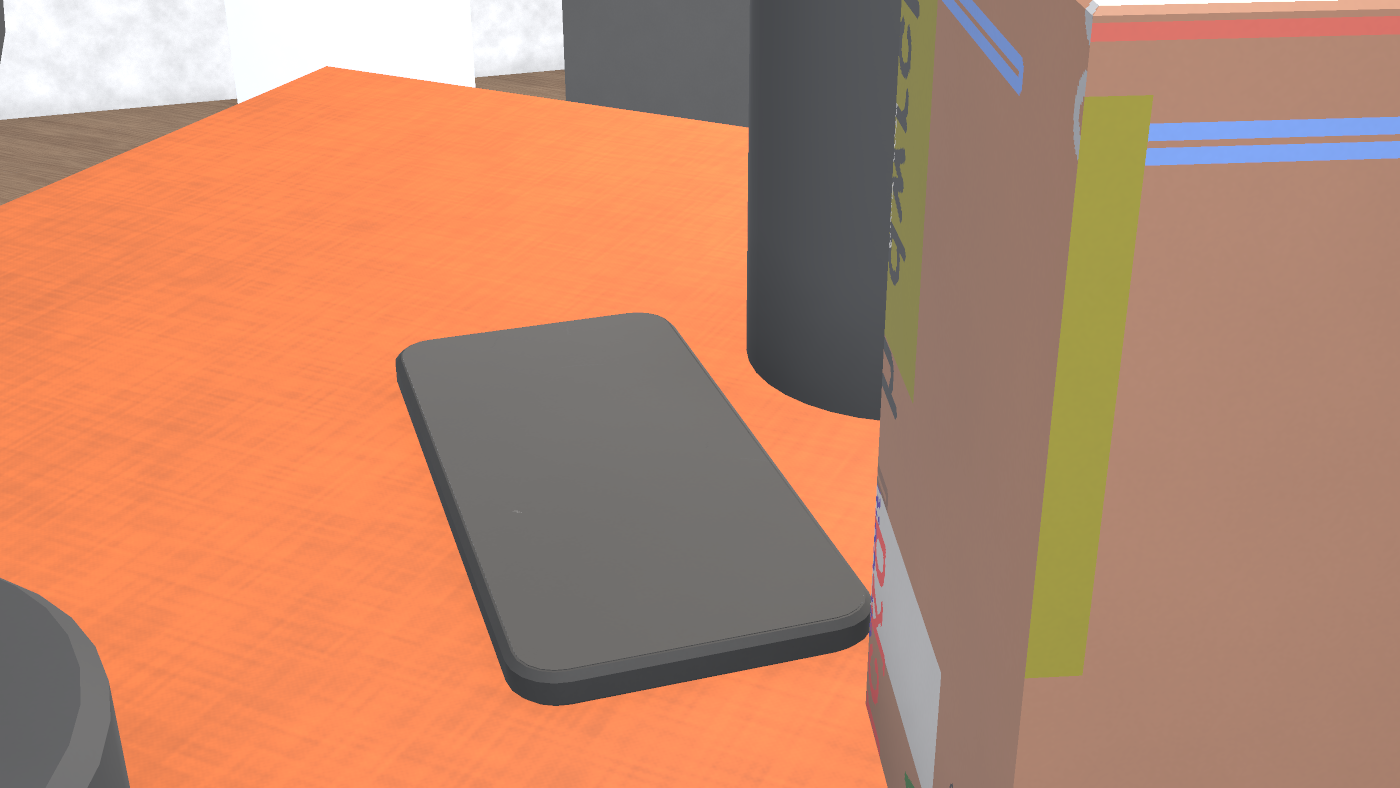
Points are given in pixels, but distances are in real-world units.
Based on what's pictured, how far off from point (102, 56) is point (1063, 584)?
9.399 ft

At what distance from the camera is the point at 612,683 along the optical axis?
1.079 ft

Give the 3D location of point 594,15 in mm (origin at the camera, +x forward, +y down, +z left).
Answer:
(906, -202, 56)

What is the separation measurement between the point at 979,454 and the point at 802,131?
200mm

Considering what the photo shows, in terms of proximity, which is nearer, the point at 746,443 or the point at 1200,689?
the point at 1200,689

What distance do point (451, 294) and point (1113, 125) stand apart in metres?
0.351

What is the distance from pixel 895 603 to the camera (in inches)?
11.48

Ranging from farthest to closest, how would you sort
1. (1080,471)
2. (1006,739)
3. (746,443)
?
(746,443), (1006,739), (1080,471)

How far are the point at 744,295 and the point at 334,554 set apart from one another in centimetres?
17.0

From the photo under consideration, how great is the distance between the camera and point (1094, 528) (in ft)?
0.644

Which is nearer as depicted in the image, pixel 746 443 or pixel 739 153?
pixel 746 443

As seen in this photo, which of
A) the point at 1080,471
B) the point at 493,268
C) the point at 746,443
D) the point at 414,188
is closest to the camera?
the point at 1080,471

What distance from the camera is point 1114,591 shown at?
0.201 meters

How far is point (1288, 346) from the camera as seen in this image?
187mm

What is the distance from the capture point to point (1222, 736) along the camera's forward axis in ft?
0.695

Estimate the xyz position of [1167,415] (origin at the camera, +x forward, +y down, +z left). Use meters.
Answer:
(0.190, 0.002, -0.052)

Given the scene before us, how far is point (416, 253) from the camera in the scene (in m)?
0.534

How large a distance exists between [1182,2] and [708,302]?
33.3cm

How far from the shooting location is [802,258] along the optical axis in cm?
42.5

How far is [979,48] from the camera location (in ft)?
0.709

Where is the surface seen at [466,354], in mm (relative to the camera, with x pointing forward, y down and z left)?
(450, -10, 62)

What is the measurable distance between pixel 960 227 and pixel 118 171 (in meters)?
0.446
